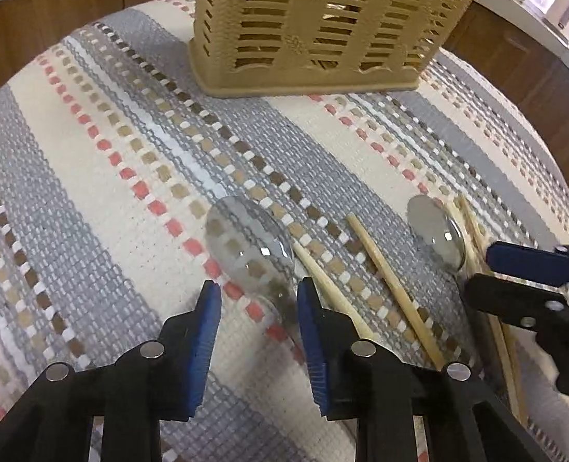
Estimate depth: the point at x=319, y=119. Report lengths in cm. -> Around 18.7 centimetres
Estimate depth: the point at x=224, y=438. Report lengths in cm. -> Around 10.5 centimetres
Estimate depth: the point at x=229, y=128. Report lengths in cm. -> Around 16.8 centimetres
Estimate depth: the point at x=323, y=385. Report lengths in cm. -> Around 7.5 centimetres
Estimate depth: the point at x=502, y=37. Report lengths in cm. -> Around 47.8 centimetres
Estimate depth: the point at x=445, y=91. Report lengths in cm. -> Around 24.7 centimetres
